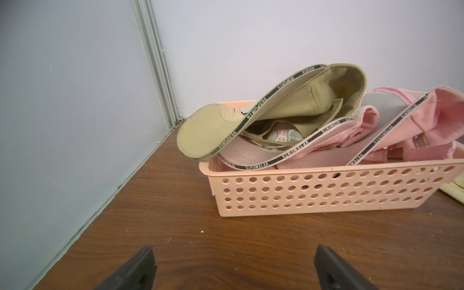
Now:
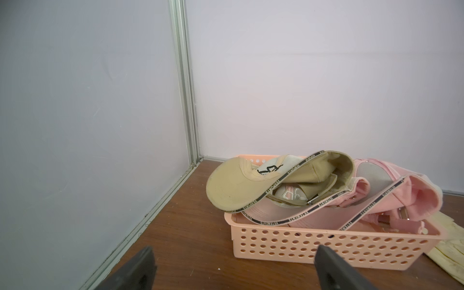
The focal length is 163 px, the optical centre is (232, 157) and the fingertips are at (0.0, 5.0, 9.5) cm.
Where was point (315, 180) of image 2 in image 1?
[313, 111]
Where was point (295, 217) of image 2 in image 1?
[290, 151]
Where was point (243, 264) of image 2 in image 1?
[231, 222]
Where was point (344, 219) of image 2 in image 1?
[351, 154]
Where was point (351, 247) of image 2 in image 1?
[359, 186]
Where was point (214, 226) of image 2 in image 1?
[196, 187]
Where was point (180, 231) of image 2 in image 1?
[155, 196]
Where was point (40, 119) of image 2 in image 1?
out of view
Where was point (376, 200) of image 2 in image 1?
[393, 124]
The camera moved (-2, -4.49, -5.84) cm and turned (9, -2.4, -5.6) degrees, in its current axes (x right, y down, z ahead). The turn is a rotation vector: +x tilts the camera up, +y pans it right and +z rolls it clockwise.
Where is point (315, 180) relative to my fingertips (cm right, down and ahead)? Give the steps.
In image 1: (313, 111)
Lens distortion: small, but non-square pixels can throw off triangulation
Depth by eye ≈ 25.8 cm
Right of the camera ≈ 13.1 cm
Down from the camera ≈ 3.4 cm
From the fingertips = (right, down, depth) - fingertips = (13.1, 3.4, 25.8) - (0.0, 5.0, 9.5) = (13.1, -1.6, 16.3) cm
If I closed now, would that point be between the fingertips? no
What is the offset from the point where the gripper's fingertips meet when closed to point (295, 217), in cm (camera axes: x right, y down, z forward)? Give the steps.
In image 1: (290, 151)
Lens distortion: small, but non-square pixels can throw off triangulation
Depth by eye ≈ 20.6 cm
Right of the camera ≈ 8.0 cm
Down from the camera ≈ 7.1 cm
From the fingertips = (right, down, depth) - fingertips = (8.0, 7.1, 20.6) - (0.0, 5.0, 9.5) = (8.0, 2.1, 11.1) cm
If I closed now, would that point be between the fingertips? no
